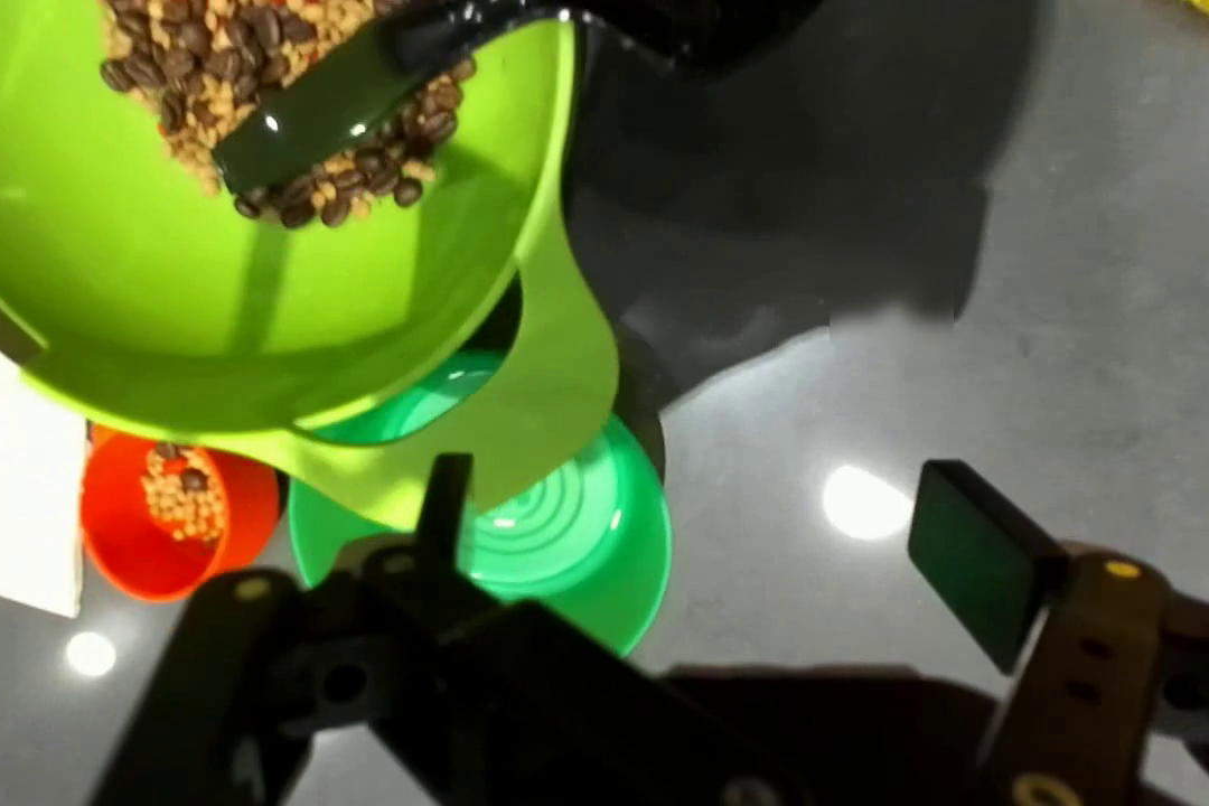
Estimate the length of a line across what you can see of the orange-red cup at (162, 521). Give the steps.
Actual size ≈ 6.8 cm
Endpoints: (80, 504), (265, 544)
Size in pixels = sqrt((265 - 80)^2 + (544 - 504)^2) = 189 px
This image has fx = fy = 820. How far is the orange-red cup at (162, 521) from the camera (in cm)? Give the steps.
Distance = focal length * actual size / size in pixels = 820 * 6.8 / 189 = 29.5 cm
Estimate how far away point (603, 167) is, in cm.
26.0
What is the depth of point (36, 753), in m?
0.39
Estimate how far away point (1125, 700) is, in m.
0.08
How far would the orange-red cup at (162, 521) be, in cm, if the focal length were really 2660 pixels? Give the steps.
Distance = focal length * actual size / size in pixels = 2660 * 6.8 / 189 = 95.7 cm
